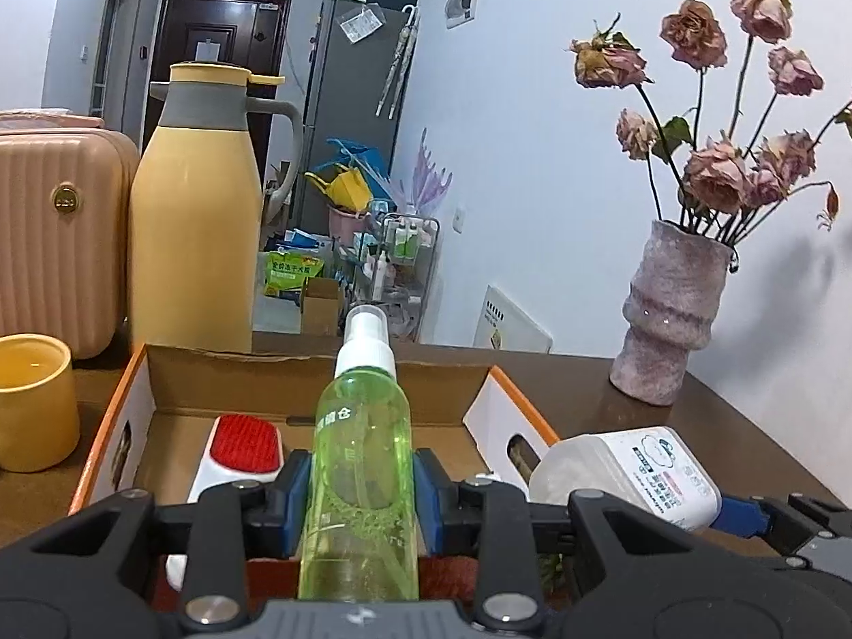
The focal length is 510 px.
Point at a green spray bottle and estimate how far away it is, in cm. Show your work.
Position in the image: (361, 461)
Edges: (312, 453), (412, 453)
Apparent size = 412 - 312 = 100 px
Real size ≈ 2.8 cm
Depth = focal length × real size / apparent size = 510 × 2.8 / 100 = 14.3 cm
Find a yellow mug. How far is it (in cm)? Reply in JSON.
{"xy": [10, 403], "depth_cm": 29.9}
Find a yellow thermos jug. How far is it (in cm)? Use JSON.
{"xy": [198, 222], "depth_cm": 45.1}
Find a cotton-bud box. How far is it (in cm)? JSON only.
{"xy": [632, 474], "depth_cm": 18.9}
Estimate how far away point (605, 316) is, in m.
1.074
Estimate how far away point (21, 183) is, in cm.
38.3
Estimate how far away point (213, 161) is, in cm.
44.1
